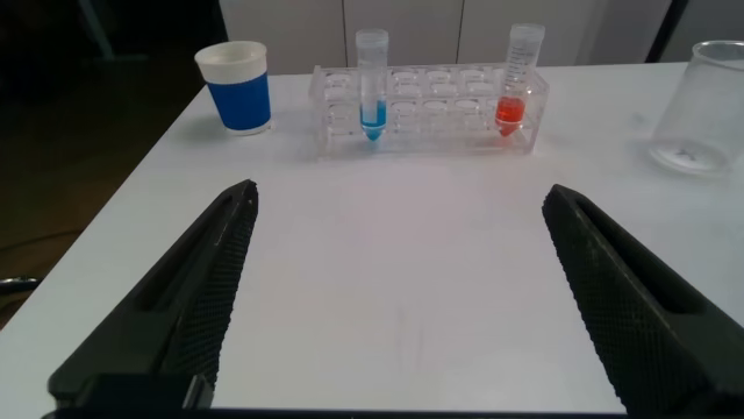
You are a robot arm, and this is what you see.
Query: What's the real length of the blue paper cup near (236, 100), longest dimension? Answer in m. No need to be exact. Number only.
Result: 0.11
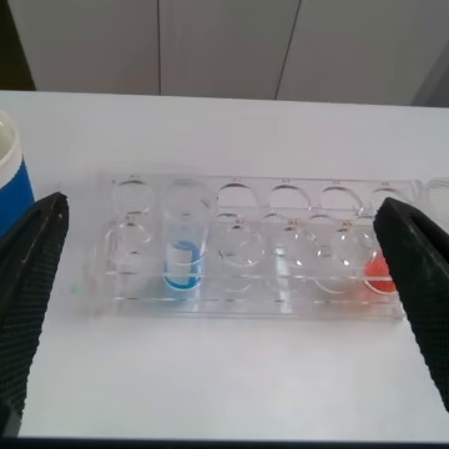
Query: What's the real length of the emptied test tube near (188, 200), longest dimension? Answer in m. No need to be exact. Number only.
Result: 0.08
